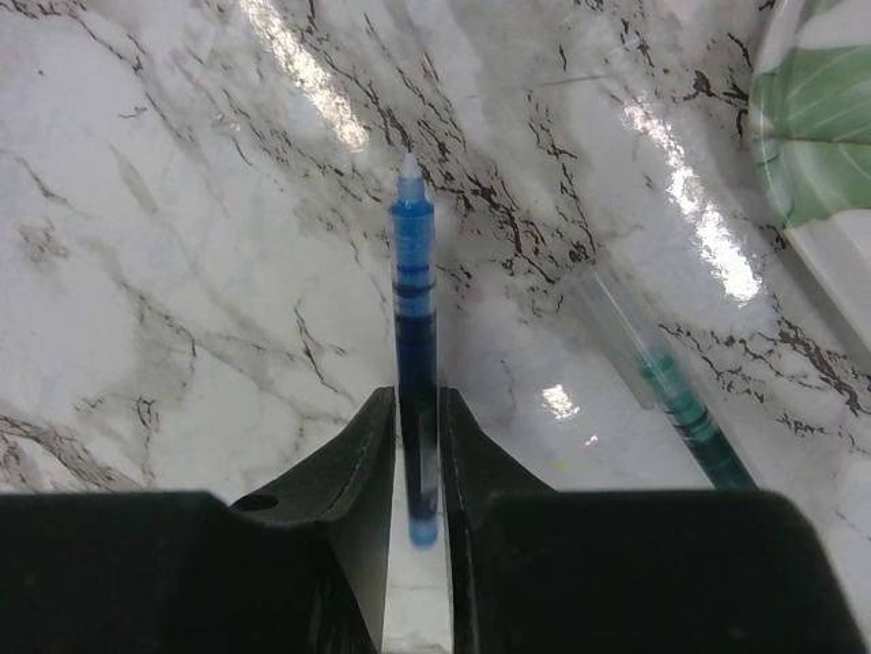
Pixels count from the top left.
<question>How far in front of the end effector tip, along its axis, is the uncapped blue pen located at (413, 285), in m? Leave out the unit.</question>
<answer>0.012</answer>
